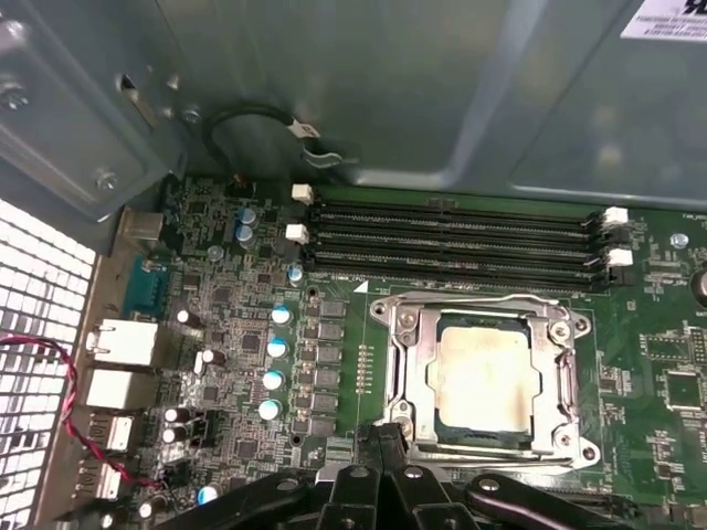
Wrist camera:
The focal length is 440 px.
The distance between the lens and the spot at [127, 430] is 17.6 centimetres.
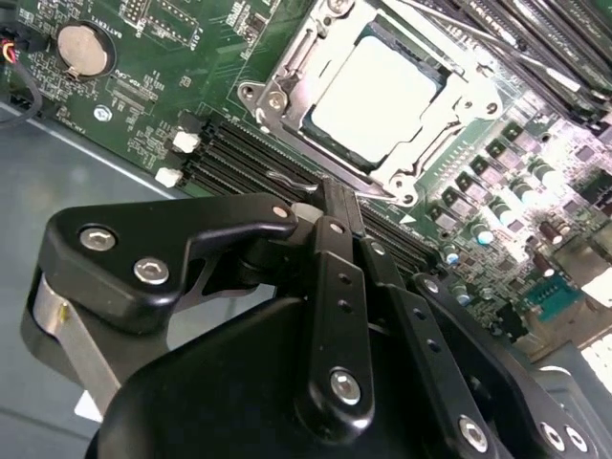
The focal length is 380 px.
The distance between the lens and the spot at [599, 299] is 18.8 centimetres.
